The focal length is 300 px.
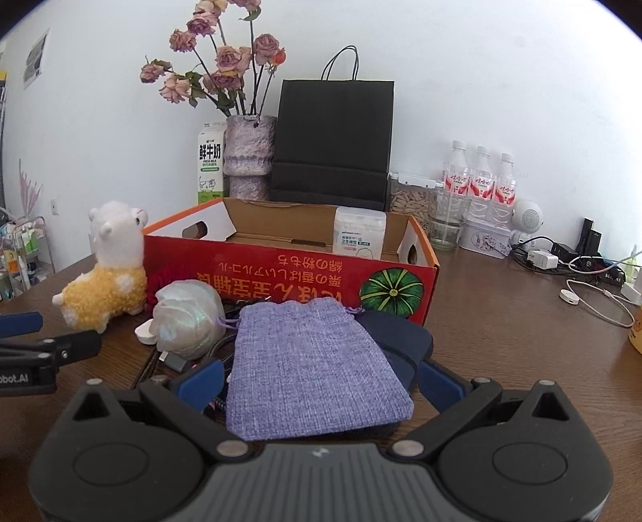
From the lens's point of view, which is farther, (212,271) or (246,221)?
(246,221)

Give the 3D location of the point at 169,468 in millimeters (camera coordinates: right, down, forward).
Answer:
(-29, 34, 44)

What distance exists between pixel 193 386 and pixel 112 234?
0.207 m

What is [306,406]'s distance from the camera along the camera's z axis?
142mm

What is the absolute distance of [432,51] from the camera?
1.640 feet

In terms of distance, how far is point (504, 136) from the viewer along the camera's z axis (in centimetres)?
54.2

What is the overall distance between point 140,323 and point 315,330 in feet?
0.611

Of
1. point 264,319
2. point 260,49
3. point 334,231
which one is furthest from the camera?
point 260,49

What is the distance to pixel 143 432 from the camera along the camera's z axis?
53 mm

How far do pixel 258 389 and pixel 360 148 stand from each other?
21.22 inches

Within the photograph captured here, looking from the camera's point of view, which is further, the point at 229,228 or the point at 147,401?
the point at 229,228

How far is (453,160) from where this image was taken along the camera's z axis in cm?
57.6

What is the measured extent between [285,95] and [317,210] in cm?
31.7

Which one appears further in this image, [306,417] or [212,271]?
[212,271]

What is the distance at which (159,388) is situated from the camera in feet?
0.255

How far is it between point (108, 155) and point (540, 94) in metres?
1.401

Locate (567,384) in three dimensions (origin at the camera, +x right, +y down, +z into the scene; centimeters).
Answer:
(24.3, 9.3, 20.9)

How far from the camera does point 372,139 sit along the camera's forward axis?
1.771 feet

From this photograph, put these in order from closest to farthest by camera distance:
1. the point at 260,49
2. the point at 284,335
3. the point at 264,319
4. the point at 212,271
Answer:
the point at 284,335 → the point at 264,319 → the point at 212,271 → the point at 260,49

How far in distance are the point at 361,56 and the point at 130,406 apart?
77.7 centimetres

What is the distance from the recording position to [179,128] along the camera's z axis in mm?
738

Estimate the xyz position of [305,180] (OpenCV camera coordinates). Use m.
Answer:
(-0.035, -0.235, 0.614)

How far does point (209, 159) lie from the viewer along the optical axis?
2.171 feet
